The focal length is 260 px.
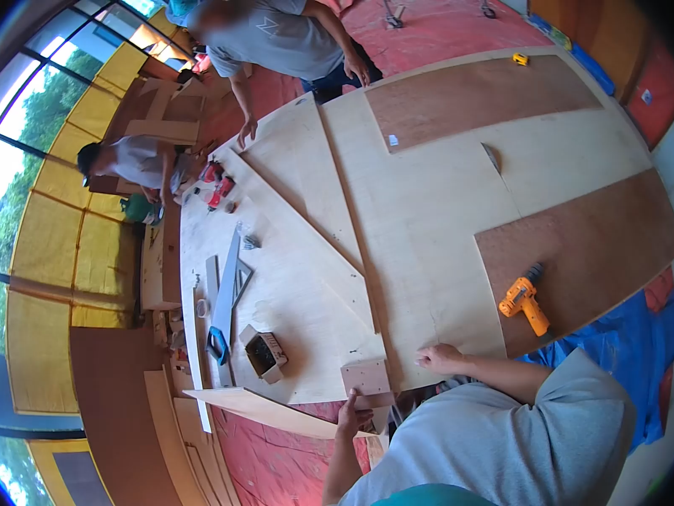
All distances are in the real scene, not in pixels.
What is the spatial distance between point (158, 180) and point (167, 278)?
3.561 feet

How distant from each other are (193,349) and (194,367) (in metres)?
0.091

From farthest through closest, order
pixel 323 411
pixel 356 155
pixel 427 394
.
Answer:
pixel 323 411 > pixel 356 155 > pixel 427 394

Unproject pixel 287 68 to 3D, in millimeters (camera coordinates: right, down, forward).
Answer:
(-224, -857, 969)

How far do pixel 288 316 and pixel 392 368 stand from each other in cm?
40.9

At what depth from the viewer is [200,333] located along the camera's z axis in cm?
107.0

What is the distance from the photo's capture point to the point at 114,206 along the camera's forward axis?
223.8 cm

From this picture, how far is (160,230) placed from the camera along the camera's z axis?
2.138m

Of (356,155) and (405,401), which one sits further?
(356,155)

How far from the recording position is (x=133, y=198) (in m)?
1.883

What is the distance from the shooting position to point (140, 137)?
3.235 ft

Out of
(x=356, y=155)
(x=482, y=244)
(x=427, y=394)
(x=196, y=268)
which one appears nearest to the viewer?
(x=427, y=394)

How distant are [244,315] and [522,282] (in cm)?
99.8

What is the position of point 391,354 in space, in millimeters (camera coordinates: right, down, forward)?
(167, 307, 740)

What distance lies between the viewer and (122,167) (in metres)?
1.108

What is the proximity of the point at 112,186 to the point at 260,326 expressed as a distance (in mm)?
2922

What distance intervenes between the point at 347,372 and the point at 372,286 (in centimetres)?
28.4

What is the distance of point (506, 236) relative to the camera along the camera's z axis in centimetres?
67.4

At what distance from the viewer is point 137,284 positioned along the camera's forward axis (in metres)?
2.494

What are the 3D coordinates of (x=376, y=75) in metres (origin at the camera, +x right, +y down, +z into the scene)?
(0.213, -0.925, 1.116)

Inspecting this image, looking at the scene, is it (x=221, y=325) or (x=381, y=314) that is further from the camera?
(x=221, y=325)

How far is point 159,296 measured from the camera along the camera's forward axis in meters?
1.892

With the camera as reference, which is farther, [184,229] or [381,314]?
[184,229]
